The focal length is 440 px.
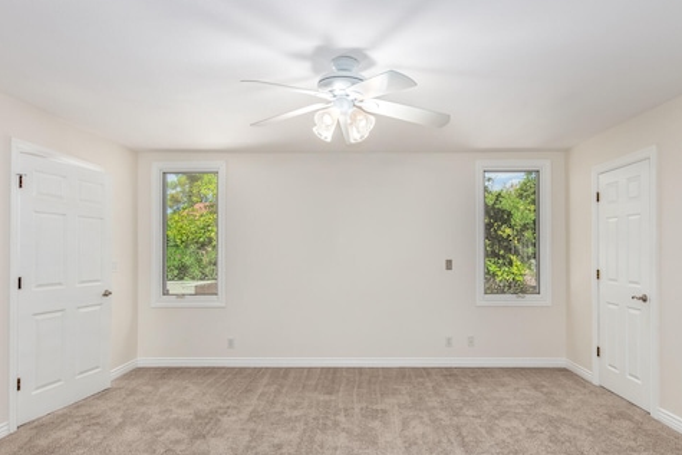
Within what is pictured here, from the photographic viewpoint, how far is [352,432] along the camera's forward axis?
3.11 meters

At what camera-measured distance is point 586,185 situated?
448 cm

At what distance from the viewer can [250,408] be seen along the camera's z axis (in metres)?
3.64

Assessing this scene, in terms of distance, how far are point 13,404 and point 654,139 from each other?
17.4 feet

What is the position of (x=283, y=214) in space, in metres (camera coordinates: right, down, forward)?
(-0.66, -0.14, 5.07)

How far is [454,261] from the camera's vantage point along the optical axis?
497 cm

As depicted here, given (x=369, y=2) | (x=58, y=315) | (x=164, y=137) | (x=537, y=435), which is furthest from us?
(x=164, y=137)

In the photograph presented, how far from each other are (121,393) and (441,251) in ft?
11.7

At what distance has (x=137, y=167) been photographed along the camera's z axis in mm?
5079

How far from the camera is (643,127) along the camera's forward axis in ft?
11.7

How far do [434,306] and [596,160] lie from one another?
7.40 ft

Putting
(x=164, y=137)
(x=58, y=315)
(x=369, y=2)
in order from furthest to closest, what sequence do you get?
(x=164, y=137) > (x=58, y=315) > (x=369, y=2)

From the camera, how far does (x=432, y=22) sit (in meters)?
2.14

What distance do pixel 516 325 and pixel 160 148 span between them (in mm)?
4473

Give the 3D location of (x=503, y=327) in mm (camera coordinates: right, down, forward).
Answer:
(1858, 1152, 4907)

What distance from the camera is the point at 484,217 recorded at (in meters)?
5.02

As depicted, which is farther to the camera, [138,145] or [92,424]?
[138,145]

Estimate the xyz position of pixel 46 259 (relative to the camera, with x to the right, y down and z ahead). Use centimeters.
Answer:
(-238, 26, 360)

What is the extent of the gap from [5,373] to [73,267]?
993 millimetres

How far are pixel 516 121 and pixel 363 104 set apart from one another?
177 cm

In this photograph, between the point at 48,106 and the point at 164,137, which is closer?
the point at 48,106

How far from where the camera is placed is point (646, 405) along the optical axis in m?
3.42

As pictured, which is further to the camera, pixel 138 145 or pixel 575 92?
pixel 138 145
